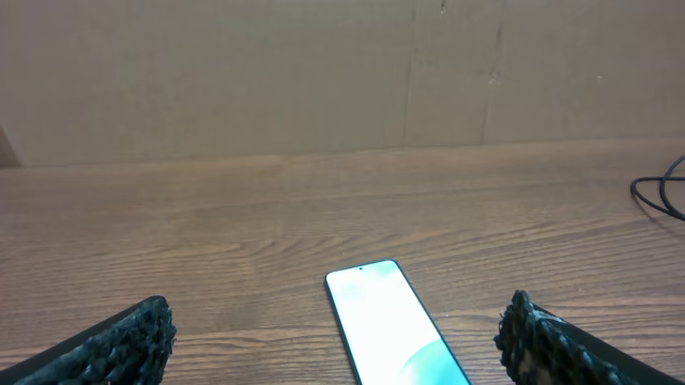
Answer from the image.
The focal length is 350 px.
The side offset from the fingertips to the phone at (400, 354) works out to 4.5 centimeters to the right.
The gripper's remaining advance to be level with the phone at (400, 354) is 11.2 centimeters.
